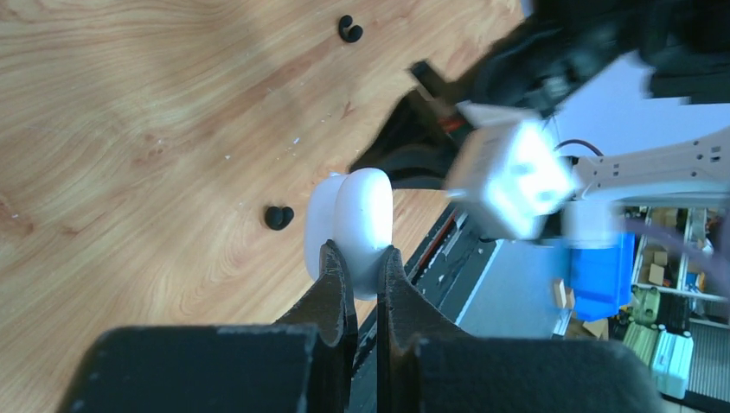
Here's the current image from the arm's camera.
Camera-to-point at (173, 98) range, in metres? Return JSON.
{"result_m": 0.276}

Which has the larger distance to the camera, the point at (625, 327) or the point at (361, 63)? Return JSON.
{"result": "point at (625, 327)"}

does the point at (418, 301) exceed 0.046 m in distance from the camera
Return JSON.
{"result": true}

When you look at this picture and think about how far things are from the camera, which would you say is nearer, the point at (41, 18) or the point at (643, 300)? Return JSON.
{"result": "point at (41, 18)"}

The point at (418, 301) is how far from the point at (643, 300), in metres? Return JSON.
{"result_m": 4.579}

